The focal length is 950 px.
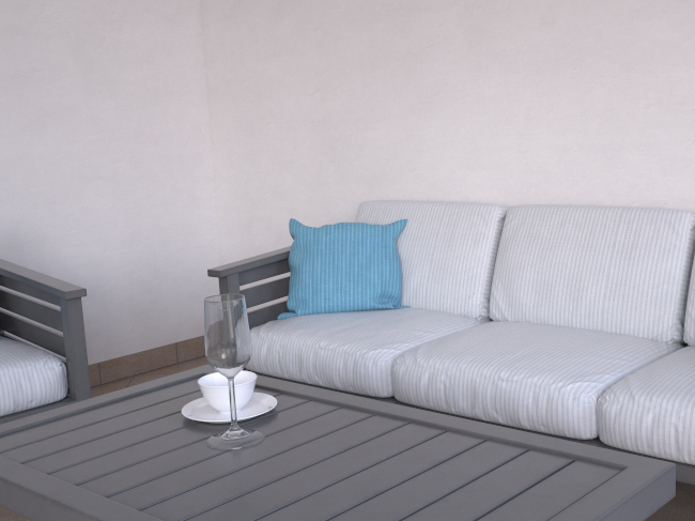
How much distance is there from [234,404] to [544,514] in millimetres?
676

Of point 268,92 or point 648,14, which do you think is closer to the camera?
point 648,14

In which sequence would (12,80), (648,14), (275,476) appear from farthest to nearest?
(12,80), (648,14), (275,476)

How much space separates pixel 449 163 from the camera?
3.51m

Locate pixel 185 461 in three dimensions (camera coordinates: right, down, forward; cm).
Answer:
(-30, 37, 177)

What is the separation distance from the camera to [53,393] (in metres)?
2.98

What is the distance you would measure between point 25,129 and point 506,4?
192 centimetres

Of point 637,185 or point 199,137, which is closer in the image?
point 637,185

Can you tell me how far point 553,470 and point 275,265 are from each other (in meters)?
1.92

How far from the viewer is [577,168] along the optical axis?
3.15 m

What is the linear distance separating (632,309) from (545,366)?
423mm

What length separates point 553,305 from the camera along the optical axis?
2.92 meters

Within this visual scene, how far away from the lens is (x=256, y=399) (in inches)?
83.0

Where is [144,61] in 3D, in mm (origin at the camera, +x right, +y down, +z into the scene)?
(-875, -861, 4158)

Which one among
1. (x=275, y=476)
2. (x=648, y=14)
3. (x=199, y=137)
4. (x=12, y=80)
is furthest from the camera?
(x=199, y=137)

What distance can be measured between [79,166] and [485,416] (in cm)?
220

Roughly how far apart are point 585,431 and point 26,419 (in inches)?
51.9

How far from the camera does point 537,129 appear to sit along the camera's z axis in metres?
3.23

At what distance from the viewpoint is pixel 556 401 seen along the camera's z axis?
7.79 feet

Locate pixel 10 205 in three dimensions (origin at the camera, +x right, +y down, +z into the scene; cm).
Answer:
(-131, -21, 376)

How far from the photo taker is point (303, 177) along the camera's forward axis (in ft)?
13.3

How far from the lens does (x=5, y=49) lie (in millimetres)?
3706

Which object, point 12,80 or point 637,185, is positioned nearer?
point 637,185
